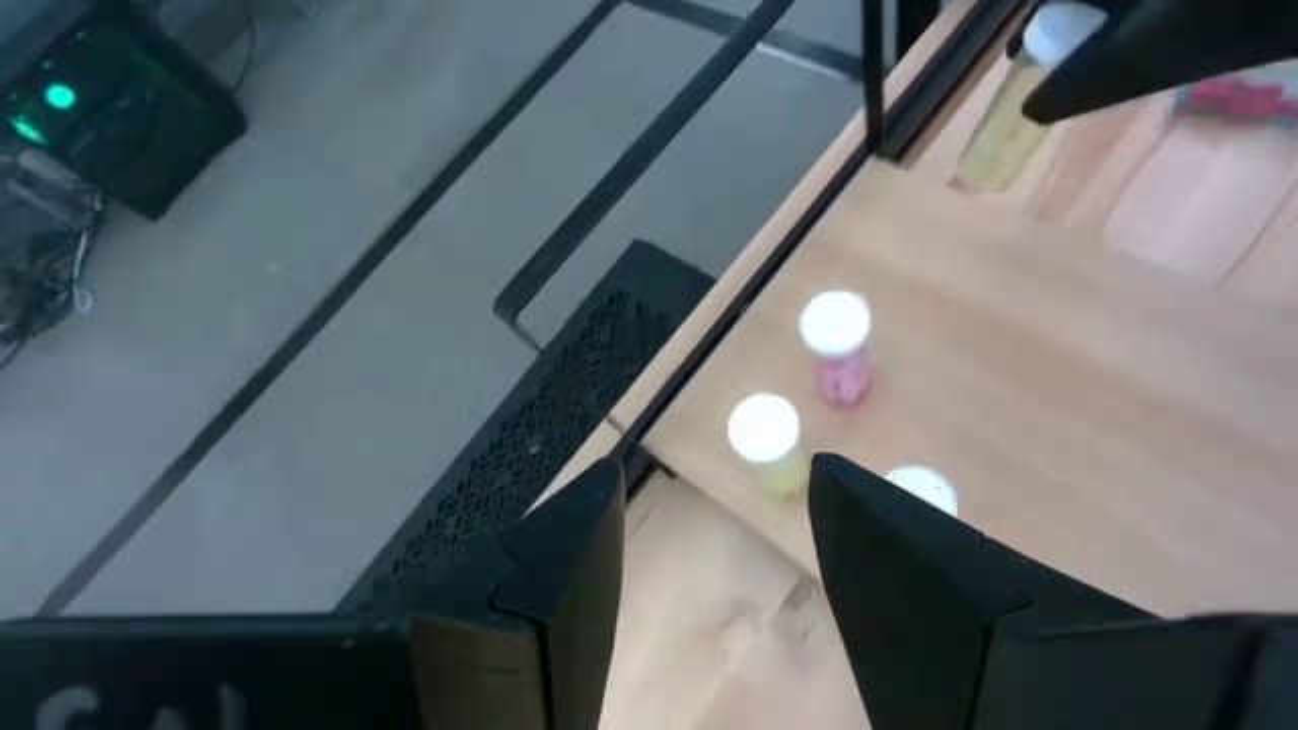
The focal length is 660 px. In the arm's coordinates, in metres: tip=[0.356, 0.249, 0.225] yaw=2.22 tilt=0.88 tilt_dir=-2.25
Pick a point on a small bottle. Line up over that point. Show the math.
Small bottle: at (1011, 130)
Spot straight below the gripper: (810, 627)
Error right in the image ≈ 0.095 m
Error up in the image ≈ 0.148 m
Image right, in the arm's axes = (cos(yaw), sin(yaw)) = (cos(2.22), sin(2.22)) = (-0.605, 0.797)
Image up, in the arm's axes = (-sin(yaw), cos(yaw)) = (-0.797, -0.605)
Move = error right * image right + error up * image up = 0.095 * (-0.605, 0.797) + 0.148 * (-0.797, -0.605) = (-0.175, -0.014) m
New position = tip + move = (0.356, 0.249) + (-0.175, -0.014) = (0.181, 0.235) m
Length of the move = sqrt((-0.175)^2 + (-0.014)^2) = 0.176 m
Already lined up (within 0.02 m)? 0.176 >= 0.02, so no
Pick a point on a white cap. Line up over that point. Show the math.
White cap: at (763, 426)
Spot straight below the gripper: (810, 627)
Error right in the image ≈ -0.005 m
Error up in the image ≈ 0.061 m
Image right, in the arm's axes = (cos(yaw), sin(yaw)) = (cos(2.22), sin(2.22)) = (-0.605, 0.797)
Image up, in the arm's axes = (-sin(yaw), cos(yaw)) = (-0.797, -0.605)
Move = error right * image right + error up * image up = -0.005 * (-0.605, 0.797) + 0.061 * (-0.797, -0.605) = (-0.046, -0.041) m
New position = tip + move = (0.356, 0.249) + (-0.046, -0.041) = (0.310, 0.208) m
Length of the move = sqrt((-0.046)^2 + (-0.041)^2) = 0.062 m
Already lined up (within 0.02 m)? 0.062 >= 0.02, so no
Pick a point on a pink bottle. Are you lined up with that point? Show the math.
Pink bottle: at (836, 315)
Spot straight below the gripper: (810, 627)
Error right in the image ≈ 0.027 m
Error up in the image ≈ 0.103 m
Image right, in the arm's axes = (cos(yaw), sin(yaw)) = (cos(2.22), sin(2.22)) = (-0.605, 0.797)
Image up, in the arm's axes = (-sin(yaw), cos(yaw)) = (-0.797, -0.605)
Move = error right * image right + error up * image up = 0.027 * (-0.605, 0.797) + 0.103 * (-0.797, -0.605) = (-0.098, -0.041) m
New position = tip + move = (0.356, 0.249) + (-0.098, -0.041) = (0.258, 0.208) m
Length of the move = sqrt((-0.098)^2 + (-0.041)^2) = 0.106 m
Lined up (within 0.02 m)? 0.106 >= 0.02, so no
